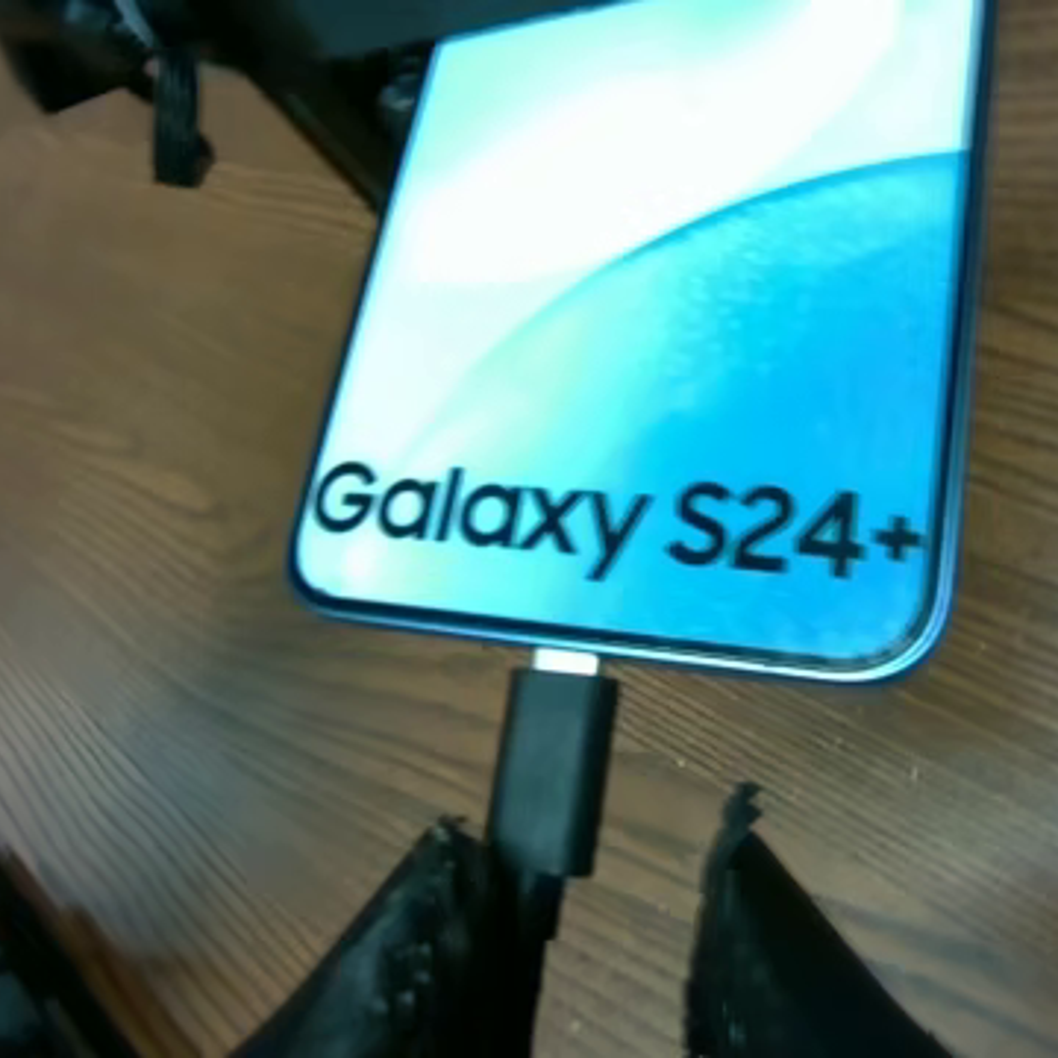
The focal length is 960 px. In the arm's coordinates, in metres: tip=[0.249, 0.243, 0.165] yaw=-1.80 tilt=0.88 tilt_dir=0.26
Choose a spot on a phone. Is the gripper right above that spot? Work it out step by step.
Phone: at (639, 468)
Going straight down, the gripper lands at: (612, 875)
Error right in the picture ≈ 0.005 m
Error up in the picture ≈ 0.041 m
Picture right, in the arm's axes = (cos(yaw), sin(yaw)) = (cos(-1.80), sin(-1.80)) = (-0.227, -0.974)
Picture up, in the arm's axes = (-sin(yaw), cos(yaw)) = (0.974, -0.227)
Move = error right · picture right + error up · picture up = 0.005 · (-0.227, -0.974) + 0.041 · (0.974, -0.227) = (0.039, -0.014) m
New position = tip + move = (0.249, 0.243) + (0.039, -0.014) = (0.288, 0.229) m
Distance to move = √(0.039² + (-0.014)²) = 0.041 m
Lined up (within 0.02 m)? 0.041 ≥ 0.02, so no
